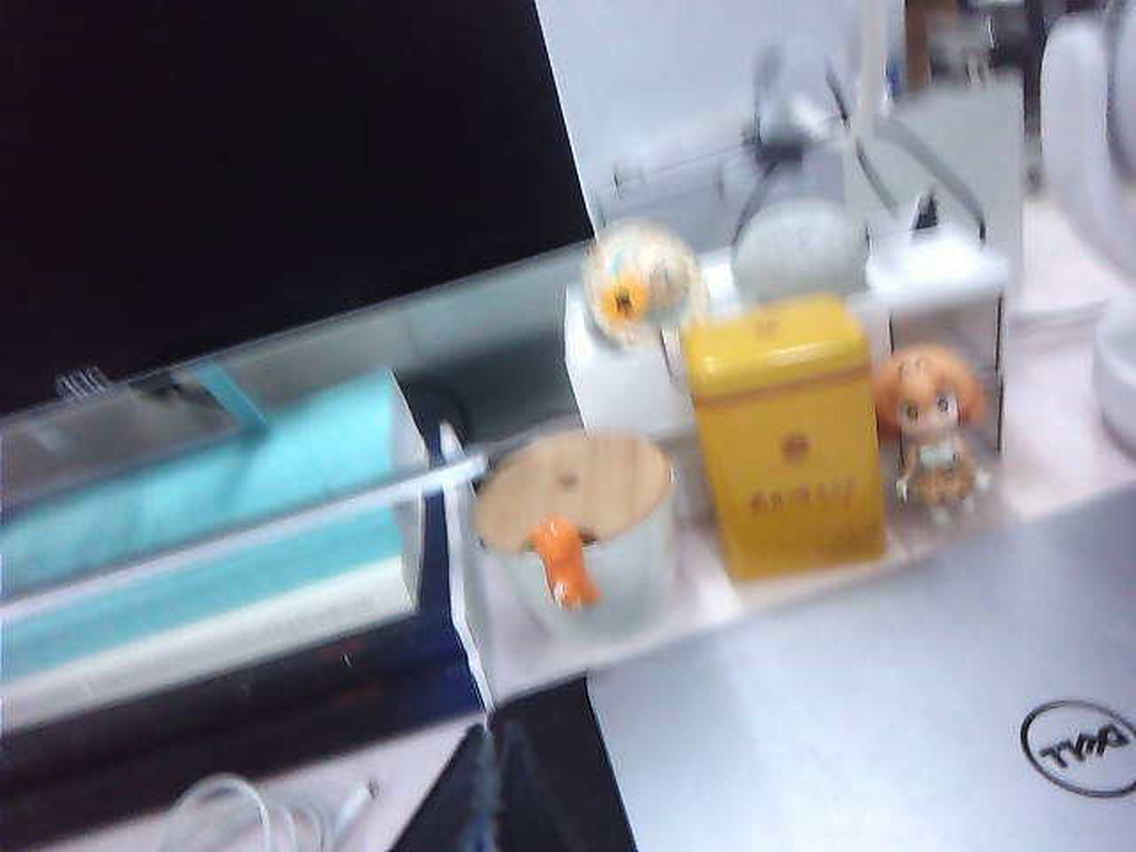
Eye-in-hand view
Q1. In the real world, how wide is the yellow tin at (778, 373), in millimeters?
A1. Just about 83mm.

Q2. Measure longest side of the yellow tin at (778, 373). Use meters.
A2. It's 0.139m long.

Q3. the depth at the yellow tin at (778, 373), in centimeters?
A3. Approximately 38.1cm.

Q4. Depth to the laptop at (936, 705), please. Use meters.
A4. It's 0.333m away.

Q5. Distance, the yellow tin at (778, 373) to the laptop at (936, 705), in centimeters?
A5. ~15.6cm

